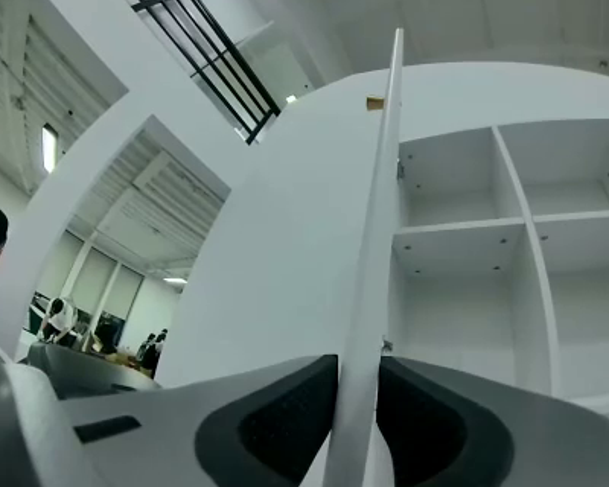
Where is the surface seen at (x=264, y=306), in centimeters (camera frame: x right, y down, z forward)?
(-16.3, 24.6, 90.6)

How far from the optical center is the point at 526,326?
28.8 cm

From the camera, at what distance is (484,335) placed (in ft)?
1.332

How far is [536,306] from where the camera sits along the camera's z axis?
24.0 centimetres

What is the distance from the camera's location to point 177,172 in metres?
2.147

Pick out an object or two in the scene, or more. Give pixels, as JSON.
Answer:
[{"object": "door", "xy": [376, 248]}]

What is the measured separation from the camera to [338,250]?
2.728ft

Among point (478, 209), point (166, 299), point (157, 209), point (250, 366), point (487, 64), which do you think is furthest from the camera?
point (166, 299)

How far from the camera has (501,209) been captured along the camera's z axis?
449 millimetres

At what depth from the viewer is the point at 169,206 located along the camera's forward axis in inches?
105.70

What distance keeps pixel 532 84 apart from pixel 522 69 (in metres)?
0.251

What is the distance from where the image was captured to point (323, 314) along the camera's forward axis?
727 mm

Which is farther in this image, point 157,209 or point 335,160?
point 157,209

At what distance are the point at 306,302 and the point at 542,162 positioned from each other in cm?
87.9

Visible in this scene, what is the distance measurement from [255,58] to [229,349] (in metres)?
4.402

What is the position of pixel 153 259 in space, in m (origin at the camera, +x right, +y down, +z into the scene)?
(-3.265, 0.322, 4.750)

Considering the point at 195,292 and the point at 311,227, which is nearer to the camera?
the point at 311,227

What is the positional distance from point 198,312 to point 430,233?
1.173 metres
